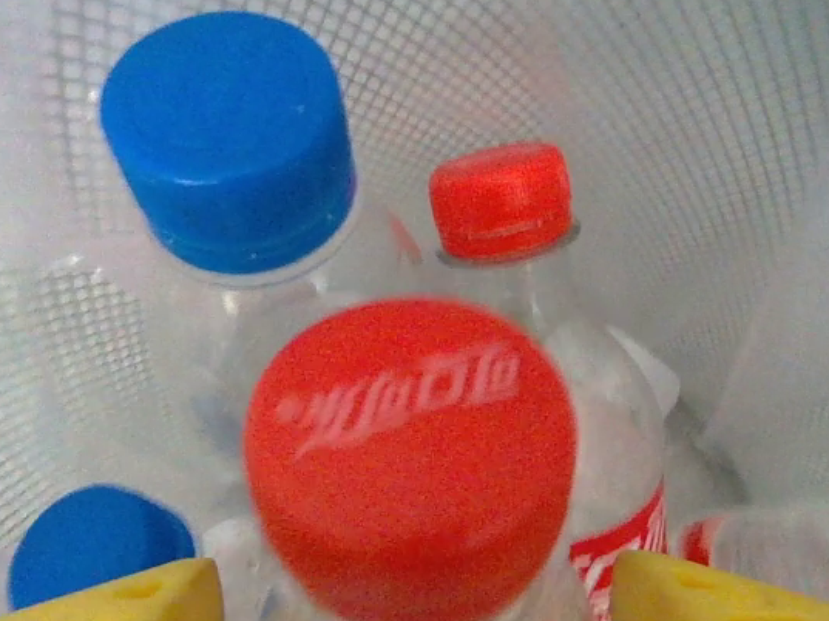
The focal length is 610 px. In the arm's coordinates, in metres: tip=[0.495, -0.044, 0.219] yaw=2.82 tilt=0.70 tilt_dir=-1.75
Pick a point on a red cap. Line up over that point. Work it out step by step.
Red cap: at (504, 201)
Going straight down, the gripper lands at: (467, 535)
Error right in the image ≈ 0.018 m
Error up in the image ≈ 0.078 m
Image right, in the arm's axes = (cos(yaw), sin(yaw)) = (cos(2.82), sin(2.82)) = (-0.949, 0.316)
Image up, in the arm's axes = (-sin(yaw), cos(yaw)) = (-0.316, -0.949)
Move = error right × image right + error up × image up = 0.018 × (-0.949, 0.316) + 0.078 × (-0.316, -0.949) = (-0.042, -0.068) m
New position = tip + move = (0.495, -0.044) + (-0.042, -0.068) = (0.453, -0.112) m
Distance to move = √((-0.042)² + (-0.068)²) = 0.080 m
Already lined up (within 0.02 m)? 0.080 ≥ 0.02, so no
